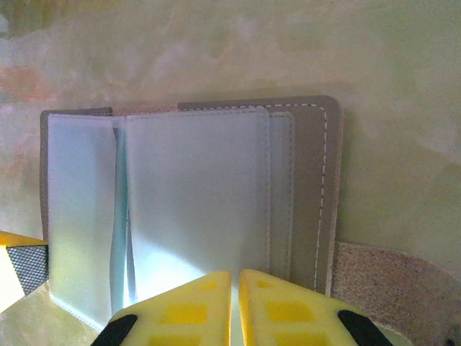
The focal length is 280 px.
- How far is the open card holder located at 317,180 laterally from where the fingertips are?
- Right: 0.9 inches.
- Which way, up or down in the wrist camera picture, should the jaws move so they point straight at the open card holder located at 317,180?
- Up.
